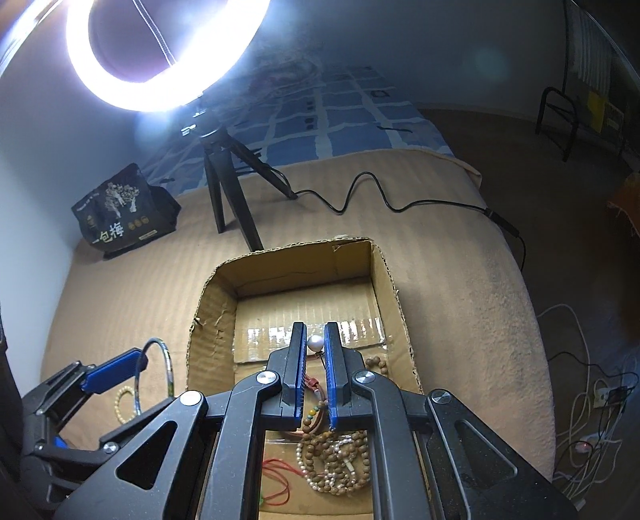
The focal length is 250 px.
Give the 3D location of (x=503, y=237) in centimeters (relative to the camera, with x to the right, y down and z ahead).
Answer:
(25.7, -3.8, 26.3)

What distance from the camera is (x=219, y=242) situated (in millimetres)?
352

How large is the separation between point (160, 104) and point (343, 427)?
295 millimetres

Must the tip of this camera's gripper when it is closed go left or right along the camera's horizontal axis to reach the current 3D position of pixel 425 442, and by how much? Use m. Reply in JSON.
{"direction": "right", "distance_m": 0.034}

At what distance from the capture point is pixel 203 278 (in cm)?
31.8

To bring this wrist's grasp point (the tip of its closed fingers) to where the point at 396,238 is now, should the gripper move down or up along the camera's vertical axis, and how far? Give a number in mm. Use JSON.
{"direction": "up", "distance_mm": 70}

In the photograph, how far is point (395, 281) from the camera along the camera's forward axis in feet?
0.838

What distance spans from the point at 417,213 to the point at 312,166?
0.678 feet

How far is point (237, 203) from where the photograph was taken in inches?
10.39

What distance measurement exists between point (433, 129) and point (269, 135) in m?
0.410

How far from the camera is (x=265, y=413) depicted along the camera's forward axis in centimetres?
6.4

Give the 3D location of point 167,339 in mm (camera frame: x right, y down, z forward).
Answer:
(-196, 97, 272)

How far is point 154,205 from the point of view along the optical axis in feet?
1.151

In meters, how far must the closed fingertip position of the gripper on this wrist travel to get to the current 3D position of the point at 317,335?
0.104

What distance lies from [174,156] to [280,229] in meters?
0.635

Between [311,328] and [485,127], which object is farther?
[485,127]

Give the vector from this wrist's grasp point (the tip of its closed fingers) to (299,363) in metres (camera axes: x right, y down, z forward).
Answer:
(-0.007, 0.000, -0.043)

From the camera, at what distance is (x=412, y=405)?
0.068 m

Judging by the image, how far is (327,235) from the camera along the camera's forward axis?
313mm

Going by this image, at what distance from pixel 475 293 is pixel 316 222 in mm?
221

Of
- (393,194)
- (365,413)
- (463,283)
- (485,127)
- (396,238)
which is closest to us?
(365,413)

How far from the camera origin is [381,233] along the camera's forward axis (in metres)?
0.295

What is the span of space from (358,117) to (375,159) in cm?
24.6

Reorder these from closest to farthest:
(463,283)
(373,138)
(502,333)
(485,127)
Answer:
(502,333) → (463,283) → (373,138) → (485,127)

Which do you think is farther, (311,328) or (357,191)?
(357,191)

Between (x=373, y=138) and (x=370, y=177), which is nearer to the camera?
(x=370, y=177)

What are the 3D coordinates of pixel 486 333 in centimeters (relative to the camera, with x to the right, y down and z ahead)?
(17.2, 6.8, 19.8)
